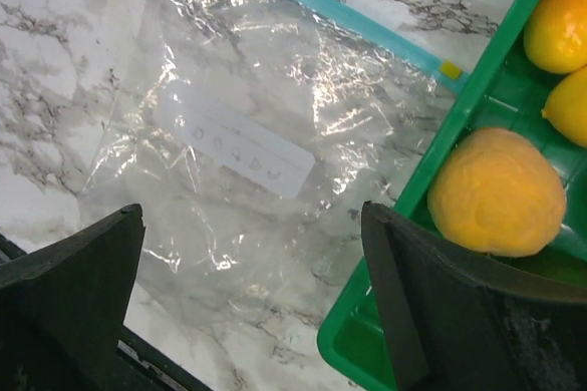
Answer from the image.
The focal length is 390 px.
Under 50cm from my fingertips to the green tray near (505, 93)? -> yes
